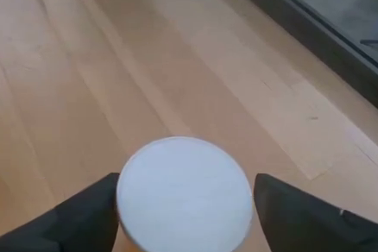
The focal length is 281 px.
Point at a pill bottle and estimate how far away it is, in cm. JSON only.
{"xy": [184, 205], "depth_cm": 9.3}
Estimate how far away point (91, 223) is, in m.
0.075
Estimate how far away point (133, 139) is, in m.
0.181
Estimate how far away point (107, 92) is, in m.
0.198
